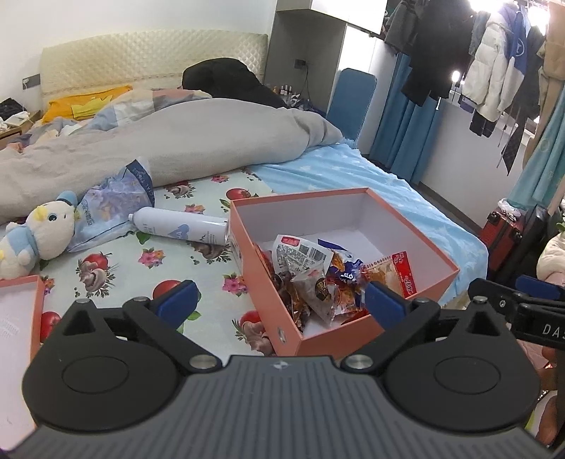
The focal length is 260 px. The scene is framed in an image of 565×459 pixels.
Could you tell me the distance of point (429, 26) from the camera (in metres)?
0.986

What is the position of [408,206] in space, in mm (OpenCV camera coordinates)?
(431, -51, 828)

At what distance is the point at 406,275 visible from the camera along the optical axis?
1.621ft

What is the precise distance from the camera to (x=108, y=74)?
1.343m

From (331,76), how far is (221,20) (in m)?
1.003

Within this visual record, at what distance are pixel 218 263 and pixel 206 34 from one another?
1864 millimetres

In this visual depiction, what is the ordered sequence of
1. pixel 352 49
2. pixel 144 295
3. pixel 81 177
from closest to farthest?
pixel 144 295 → pixel 81 177 → pixel 352 49

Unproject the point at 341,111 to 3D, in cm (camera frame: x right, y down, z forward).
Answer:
(46.3, -85.4, 189.6)

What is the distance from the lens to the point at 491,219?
1313 mm

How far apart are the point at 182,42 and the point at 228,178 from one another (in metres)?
1.495

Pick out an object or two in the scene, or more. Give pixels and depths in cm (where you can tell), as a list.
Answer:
- grey duvet (159, 141): 74.3 cm
- box lid (18, 311)
- plush toy (39, 233)
- open orange box (427, 244): 46.4 cm
- white spray can (180, 230): 51.5 cm
- tissue pack (113, 205): 51.2 cm

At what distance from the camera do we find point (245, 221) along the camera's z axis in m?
0.526

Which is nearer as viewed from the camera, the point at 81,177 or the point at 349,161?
the point at 81,177

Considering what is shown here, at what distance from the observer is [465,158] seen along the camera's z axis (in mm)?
1863

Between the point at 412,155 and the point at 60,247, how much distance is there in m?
2.577

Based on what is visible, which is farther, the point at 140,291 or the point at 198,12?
the point at 198,12

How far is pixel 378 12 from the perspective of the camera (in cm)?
155.3

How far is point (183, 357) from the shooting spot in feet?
0.199
